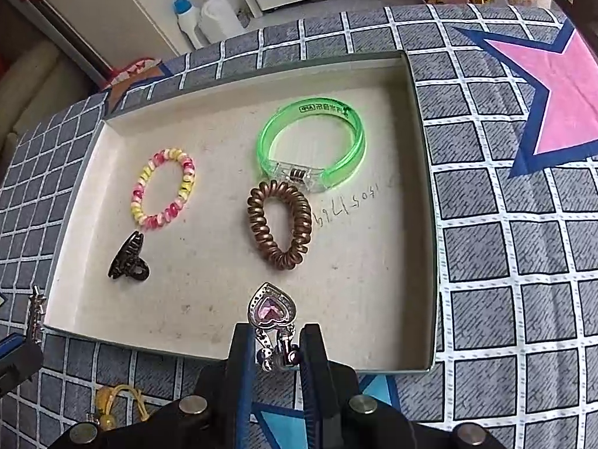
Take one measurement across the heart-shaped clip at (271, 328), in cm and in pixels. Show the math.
Actual span ≈ 3.3 cm
Endpoints: (271, 284), (271, 370)
Span in the image = 370 − 284 = 86 px
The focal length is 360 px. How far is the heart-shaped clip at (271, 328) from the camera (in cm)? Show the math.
Depth = focal length × actual span / span in the image = 360 × 3.3 / 86 = 13.8 cm
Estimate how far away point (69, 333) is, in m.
0.24
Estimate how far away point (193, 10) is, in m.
1.09
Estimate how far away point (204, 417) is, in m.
0.07
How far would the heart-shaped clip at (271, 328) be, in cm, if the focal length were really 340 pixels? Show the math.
Depth = focal length × actual span / span in the image = 340 × 3.3 / 86 = 13.0 cm
